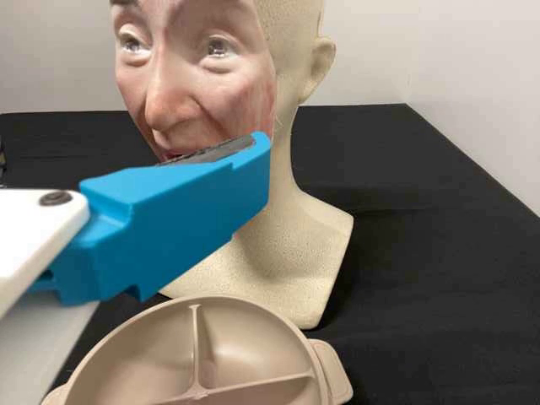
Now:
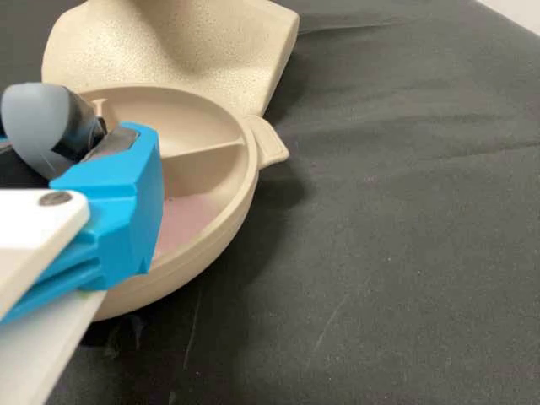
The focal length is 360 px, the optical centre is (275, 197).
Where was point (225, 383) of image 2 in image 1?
out of view
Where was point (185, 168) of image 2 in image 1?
[264, 392]
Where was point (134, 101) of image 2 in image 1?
[221, 307]
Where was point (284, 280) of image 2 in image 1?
out of view
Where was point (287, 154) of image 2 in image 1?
[351, 393]
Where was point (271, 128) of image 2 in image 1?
[337, 355]
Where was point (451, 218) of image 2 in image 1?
out of view
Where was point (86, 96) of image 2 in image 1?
[184, 302]
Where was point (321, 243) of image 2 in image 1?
out of view
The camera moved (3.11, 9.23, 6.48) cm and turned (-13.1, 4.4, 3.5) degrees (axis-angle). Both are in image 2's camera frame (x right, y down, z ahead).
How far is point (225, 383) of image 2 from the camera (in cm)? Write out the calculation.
Same point in image 1: out of view, so can't triangulate
Estimated depth ≈ 16.1 cm
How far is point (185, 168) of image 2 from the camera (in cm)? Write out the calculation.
Same point in image 1: (264, 392)
Lens distortion: small
With the camera's turn undone = (264, 392) rotated by (13.1, -4.4, -3.5) degrees = (247, 297)
Shift in y = 297 - 168 = 129 px
Pixels from centre = 297 - 197 = 100 px
Depth = (focal length * move down - pixels from centre * move ahead) / shift = (360 * 9.23 - 100 * 6.48) / 129 = (3322.8 - 648) / 129 = 2674.8 / 129 = 20.7 cm
